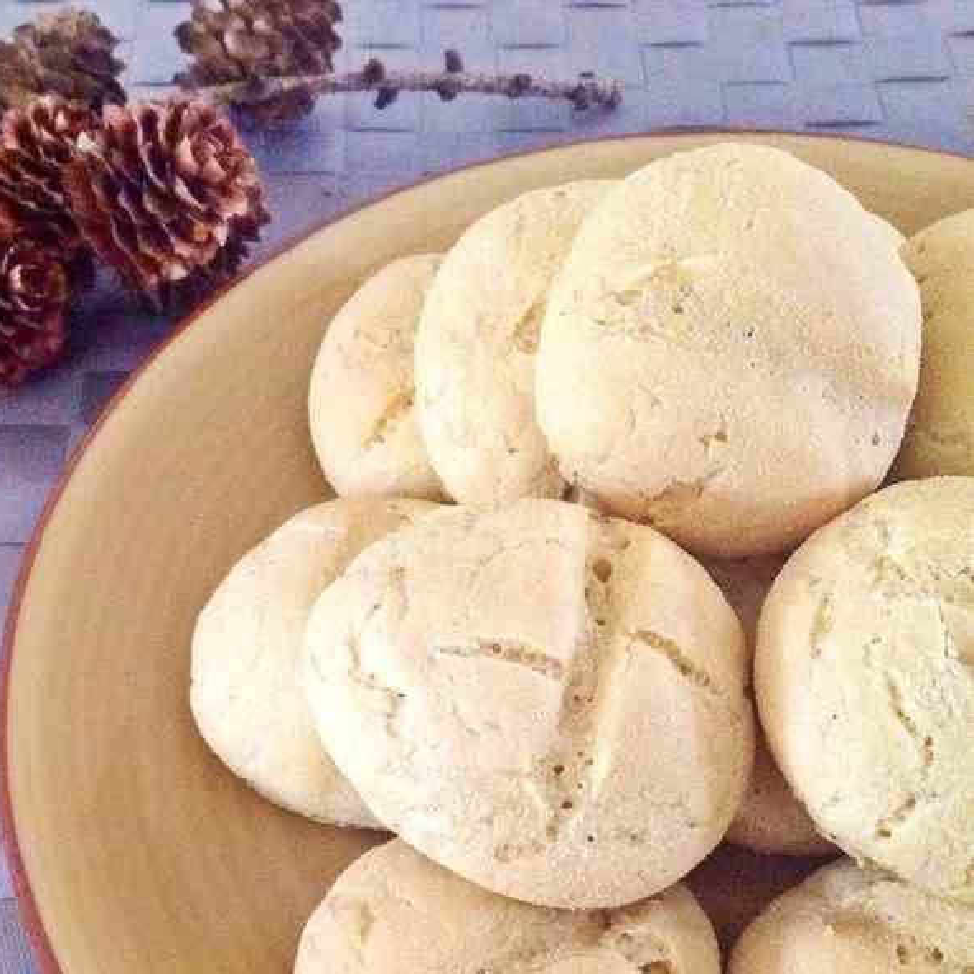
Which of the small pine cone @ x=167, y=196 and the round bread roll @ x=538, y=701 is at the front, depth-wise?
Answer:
the round bread roll
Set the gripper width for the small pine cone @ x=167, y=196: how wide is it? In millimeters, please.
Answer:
31 mm
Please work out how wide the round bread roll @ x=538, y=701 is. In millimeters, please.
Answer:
61 mm
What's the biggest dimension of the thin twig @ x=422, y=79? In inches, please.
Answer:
3.2 in
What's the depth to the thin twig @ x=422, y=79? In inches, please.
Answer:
16.8 in
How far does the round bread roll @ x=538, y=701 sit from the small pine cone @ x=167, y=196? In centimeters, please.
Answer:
13.2 cm
